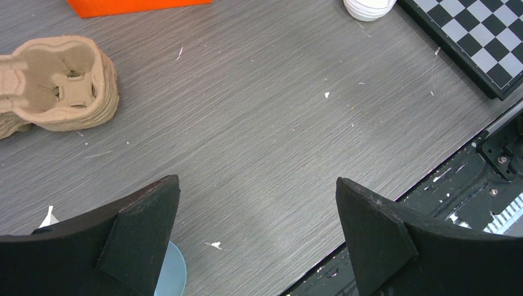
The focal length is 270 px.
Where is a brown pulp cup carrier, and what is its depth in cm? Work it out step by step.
Location: (58, 90)
Opposite edges: (50, 38), (61, 131)
Span in the image = √((61 − 50)² + (131 − 38)²) = 94 px
Physical span ≈ 11.1 cm
Distance = focal length × physical span / span in the image = 270 × 11.1 / 94 = 31.9 cm
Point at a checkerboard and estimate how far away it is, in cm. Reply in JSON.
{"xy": [474, 27], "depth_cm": 46.3}
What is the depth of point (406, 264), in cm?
7.8
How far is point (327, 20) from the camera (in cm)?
46.0
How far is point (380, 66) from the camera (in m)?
0.449
